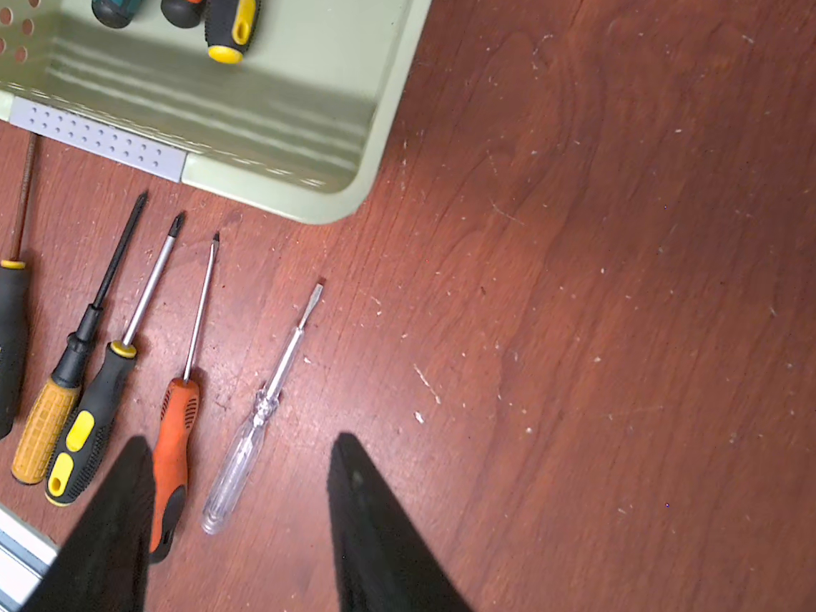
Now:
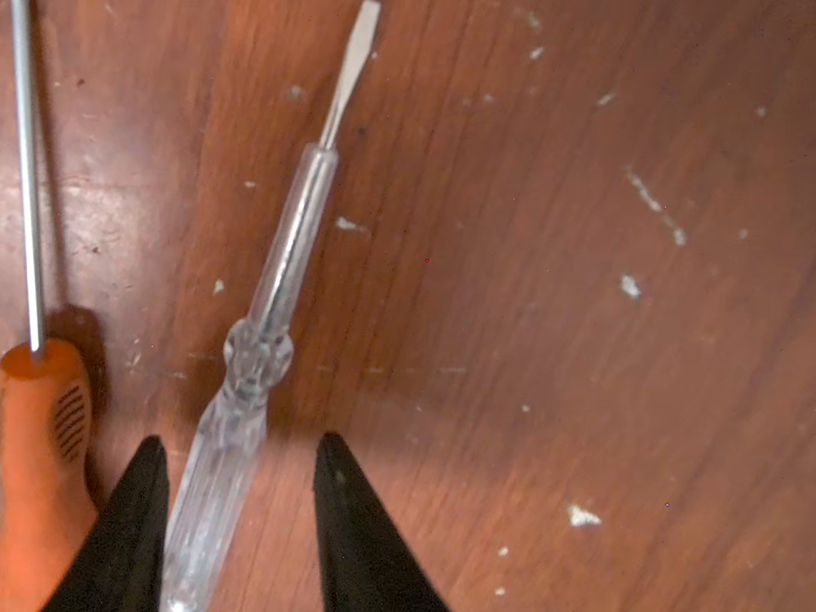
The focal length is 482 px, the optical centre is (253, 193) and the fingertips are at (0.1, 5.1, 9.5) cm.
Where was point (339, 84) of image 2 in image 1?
[307, 307]
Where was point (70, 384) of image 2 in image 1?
[194, 396]
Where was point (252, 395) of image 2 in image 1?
[257, 422]
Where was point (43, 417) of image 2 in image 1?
[183, 404]
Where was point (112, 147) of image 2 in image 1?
[229, 310]
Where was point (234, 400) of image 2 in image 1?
[252, 423]
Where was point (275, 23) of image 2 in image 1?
[291, 282]
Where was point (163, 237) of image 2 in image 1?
[239, 348]
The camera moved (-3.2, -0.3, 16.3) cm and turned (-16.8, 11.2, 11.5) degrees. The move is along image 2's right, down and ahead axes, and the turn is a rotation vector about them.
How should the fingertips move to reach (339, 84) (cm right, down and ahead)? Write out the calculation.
Same point in image 1: (307, 307)
Lens distortion: small
With the camera's turn undone = (307, 307) rotated by (16.8, -11.2, -11.5) degrees = (219, 161)
Shift in x = 219 − 339 = -120 px
Pixels from centre = 219 − 253 = -34 px
Depth = (focal length × move right − pixels from centre × move ahead) ÷ shift = (482 × (-3.2) − (-34) × 16.3) ÷ (-120) = (-1542.4 − (-554.2)) ÷ (-120) = -988.2 ÷ (-120) = 8.2 cm
Right of the camera ≈ 1.5 cm
Down from the camera ≈ -1.7 cm
From the fingertips = (right, down, depth) − fingertips = (1.5, -1.7, 8.2) − (0.1, 5.1, 9.5) = (1.4, -6.8, -1.3) cm
Between the fingers? no
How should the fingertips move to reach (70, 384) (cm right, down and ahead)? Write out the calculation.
Same point in image 1: (194, 396)
Lens distortion: small, but non-square pixels can throw off triangulation
Depth ≈ 9.4 cm
Right of the camera ≈ -3.6 cm
Down from the camera ≈ 3.5 cm
From the fingertips = (right, down, depth) − fingertips = (-3.6, 3.5, 9.4) − (0.1, 5.1, 9.5) = (-3.7, -1.6, -0.1) cm
Between the fingers? maybe
